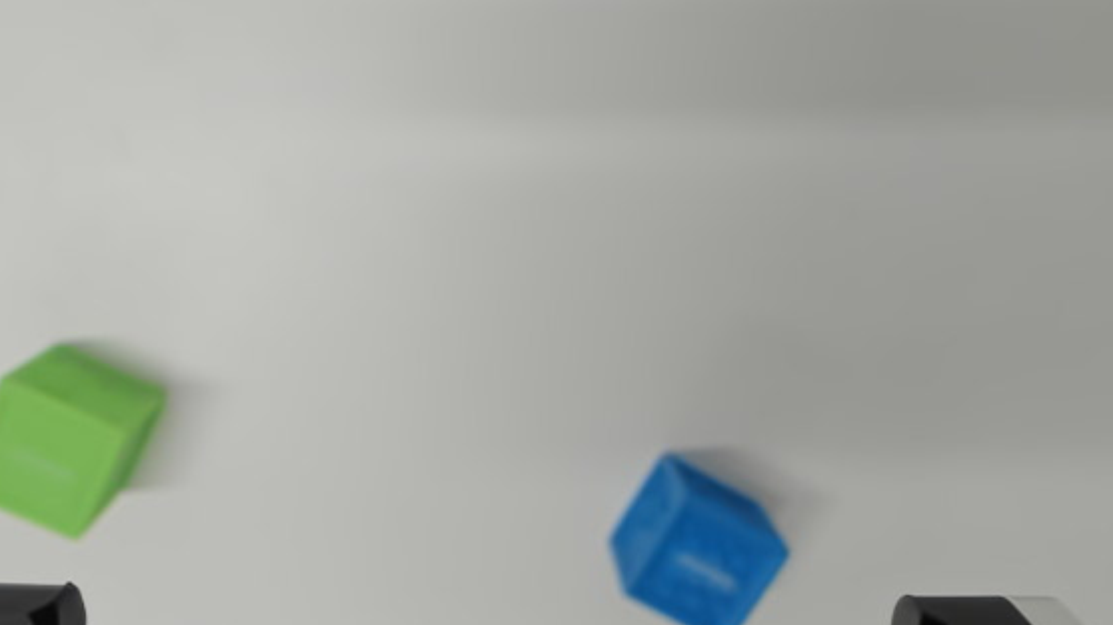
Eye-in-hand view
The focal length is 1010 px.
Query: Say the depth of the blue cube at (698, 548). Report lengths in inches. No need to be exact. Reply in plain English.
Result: The camera sees the blue cube at (698, 548) at a depth of 17 inches.
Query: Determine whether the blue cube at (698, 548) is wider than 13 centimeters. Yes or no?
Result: no
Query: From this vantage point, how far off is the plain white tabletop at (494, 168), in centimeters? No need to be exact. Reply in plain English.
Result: From the viewpoint of this photo, the plain white tabletop at (494, 168) is 44 centimeters away.
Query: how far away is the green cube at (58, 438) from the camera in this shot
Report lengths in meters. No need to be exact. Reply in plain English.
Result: The camera is separated from the green cube at (58, 438) by 0.41 meters.
